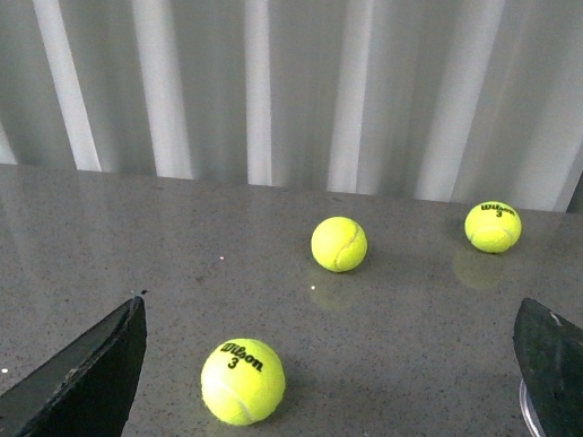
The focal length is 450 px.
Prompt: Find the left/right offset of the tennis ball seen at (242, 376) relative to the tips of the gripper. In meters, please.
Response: Left: 0.042 m

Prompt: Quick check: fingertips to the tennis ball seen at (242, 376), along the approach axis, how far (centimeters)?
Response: Approximately 16.6 cm

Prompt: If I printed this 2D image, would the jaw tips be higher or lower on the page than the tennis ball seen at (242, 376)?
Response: Higher

